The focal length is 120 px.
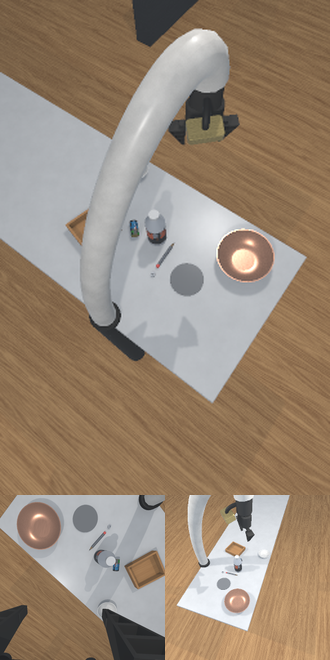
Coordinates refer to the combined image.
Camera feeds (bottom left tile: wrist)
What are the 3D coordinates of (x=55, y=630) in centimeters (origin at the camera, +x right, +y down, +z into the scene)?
(-35.1, 69.2, 151.8)

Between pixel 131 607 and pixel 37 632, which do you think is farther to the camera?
pixel 37 632

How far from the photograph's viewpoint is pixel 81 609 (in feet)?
4.784

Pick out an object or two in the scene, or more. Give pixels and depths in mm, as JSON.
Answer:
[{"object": "pencil", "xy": [98, 540], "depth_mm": 499}, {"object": "nut", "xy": [110, 525], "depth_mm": 491}, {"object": "battery", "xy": [116, 565], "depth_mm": 517}, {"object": "coaster", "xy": [85, 518], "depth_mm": 479}, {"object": "bowl", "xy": [39, 525], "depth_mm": 473}, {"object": "tray", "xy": [145, 569], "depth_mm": 554}]

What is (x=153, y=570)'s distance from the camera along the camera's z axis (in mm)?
558

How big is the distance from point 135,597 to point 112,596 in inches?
4.32

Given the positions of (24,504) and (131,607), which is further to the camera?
(131,607)

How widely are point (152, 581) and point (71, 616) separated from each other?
3.752 ft

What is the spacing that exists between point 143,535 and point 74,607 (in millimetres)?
1139

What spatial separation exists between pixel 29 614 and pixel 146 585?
1362mm

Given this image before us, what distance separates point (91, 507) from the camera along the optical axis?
47.0cm

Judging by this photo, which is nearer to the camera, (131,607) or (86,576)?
(86,576)

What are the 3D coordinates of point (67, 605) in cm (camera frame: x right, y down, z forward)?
(-19.1, 34.5, 143.3)

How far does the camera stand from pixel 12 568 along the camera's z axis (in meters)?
1.270

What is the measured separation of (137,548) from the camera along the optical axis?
1.738 feet

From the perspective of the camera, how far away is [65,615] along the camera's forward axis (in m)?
1.467

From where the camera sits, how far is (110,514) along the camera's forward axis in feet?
1.592

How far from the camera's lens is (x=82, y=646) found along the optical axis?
5.275 feet
